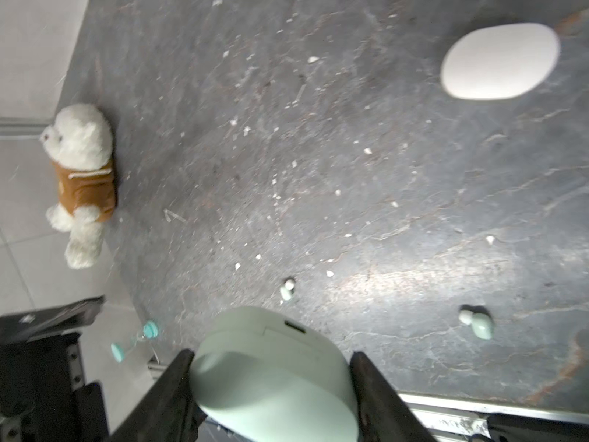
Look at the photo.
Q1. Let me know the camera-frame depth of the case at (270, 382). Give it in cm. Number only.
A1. 7.5

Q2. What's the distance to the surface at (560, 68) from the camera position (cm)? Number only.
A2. 18.5

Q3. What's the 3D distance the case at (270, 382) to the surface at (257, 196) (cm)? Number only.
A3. 28.1

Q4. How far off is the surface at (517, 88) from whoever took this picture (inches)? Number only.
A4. 7.1

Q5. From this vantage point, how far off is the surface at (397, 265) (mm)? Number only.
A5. 273

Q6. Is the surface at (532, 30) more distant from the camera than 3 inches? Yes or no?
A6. Yes.

